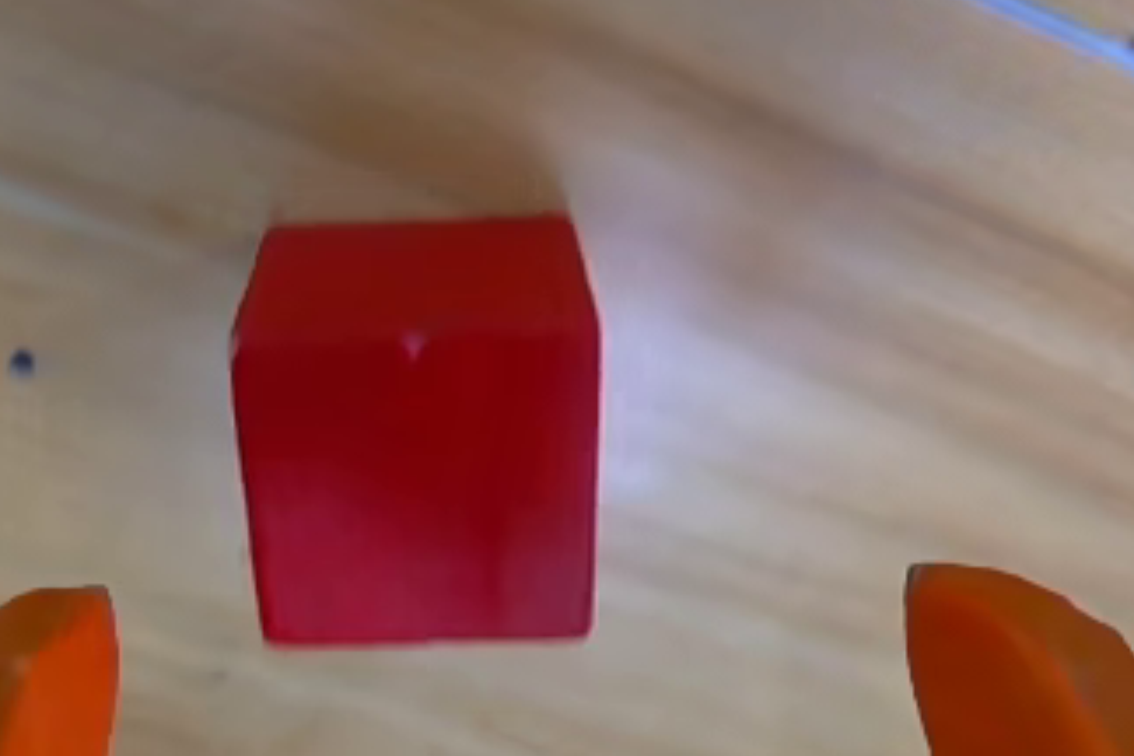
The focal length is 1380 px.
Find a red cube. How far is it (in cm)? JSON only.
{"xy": [418, 432], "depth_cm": 15.0}
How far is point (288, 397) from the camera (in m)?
0.148
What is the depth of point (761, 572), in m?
0.208
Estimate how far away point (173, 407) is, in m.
0.194
